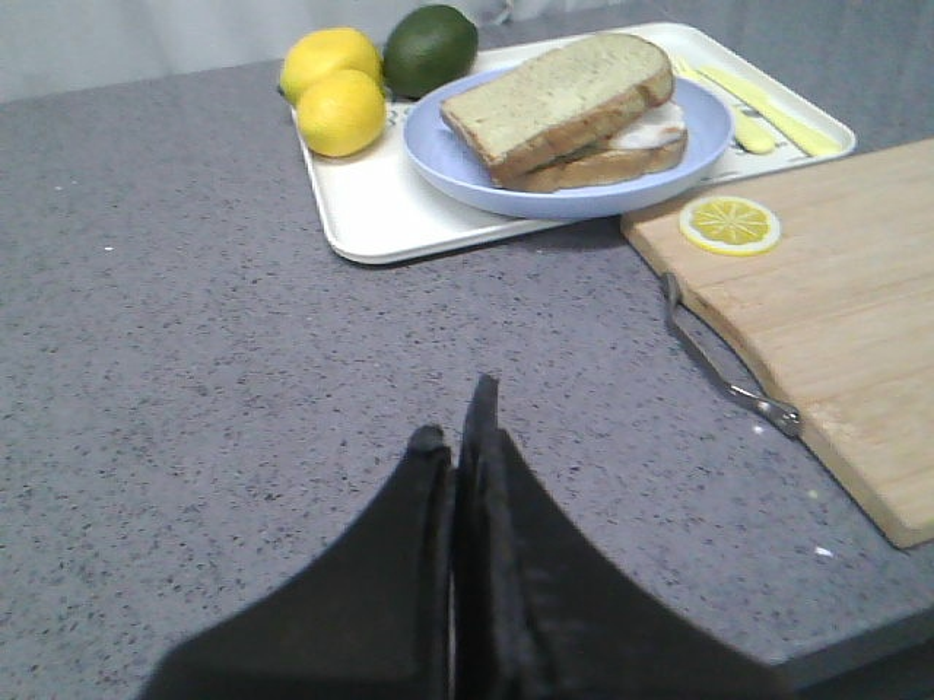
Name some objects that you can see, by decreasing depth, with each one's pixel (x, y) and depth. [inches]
green avocado: [431, 47], 22.7 in
yellow lemon: [317, 54], 22.0 in
yellow fork: [749, 134], 20.9 in
yellow knife: [809, 139], 20.6 in
yellow lemon: [342, 113], 20.3 in
light blue plate: [438, 153], 20.1 in
white tray: [374, 206], 19.5 in
sandwich: [597, 108], 17.4 in
lemon slice: [730, 225], 17.0 in
wooden cutting board: [835, 323], 14.5 in
dark metal utensil: [781, 414], 13.1 in

